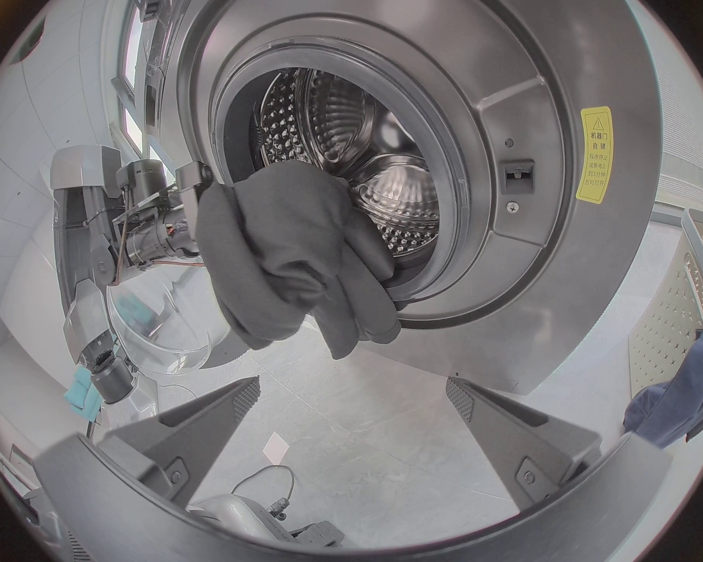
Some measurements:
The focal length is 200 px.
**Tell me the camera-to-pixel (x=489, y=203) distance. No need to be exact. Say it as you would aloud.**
Five inches.

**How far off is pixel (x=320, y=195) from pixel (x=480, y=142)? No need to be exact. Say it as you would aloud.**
Five inches.

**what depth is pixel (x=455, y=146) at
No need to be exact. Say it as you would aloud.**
Four inches.

